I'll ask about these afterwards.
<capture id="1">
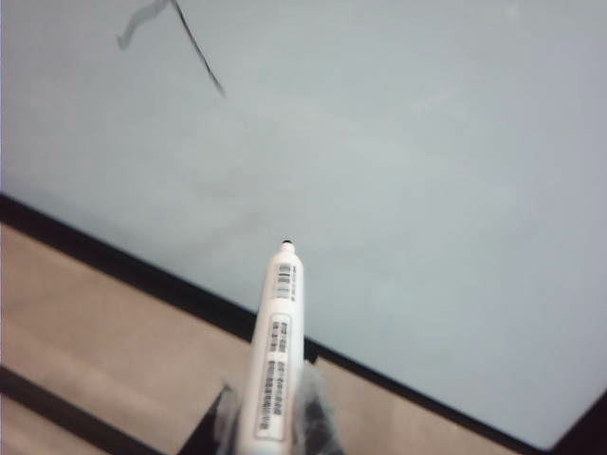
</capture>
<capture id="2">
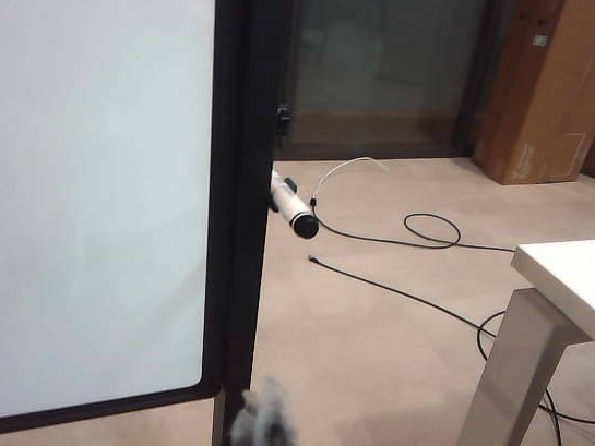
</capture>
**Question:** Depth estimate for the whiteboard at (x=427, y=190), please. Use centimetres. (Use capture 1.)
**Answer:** 31.7 cm

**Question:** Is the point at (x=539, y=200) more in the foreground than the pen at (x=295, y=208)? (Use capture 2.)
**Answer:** No

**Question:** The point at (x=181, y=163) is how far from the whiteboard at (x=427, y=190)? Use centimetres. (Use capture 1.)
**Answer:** 21.6 cm

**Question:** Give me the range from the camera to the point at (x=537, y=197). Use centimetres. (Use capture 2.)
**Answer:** 254.7 cm

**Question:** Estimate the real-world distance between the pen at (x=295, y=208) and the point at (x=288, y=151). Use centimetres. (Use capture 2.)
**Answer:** 222.0 cm

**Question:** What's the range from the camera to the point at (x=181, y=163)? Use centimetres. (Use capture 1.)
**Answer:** 38.9 cm

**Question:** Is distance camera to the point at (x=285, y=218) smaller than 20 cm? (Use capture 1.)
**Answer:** No

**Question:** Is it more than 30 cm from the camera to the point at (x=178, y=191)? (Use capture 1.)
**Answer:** Yes

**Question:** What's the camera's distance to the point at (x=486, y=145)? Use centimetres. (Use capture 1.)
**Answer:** 29.0 cm

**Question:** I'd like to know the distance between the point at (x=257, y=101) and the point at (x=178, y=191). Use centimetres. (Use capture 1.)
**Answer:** 12.3 cm

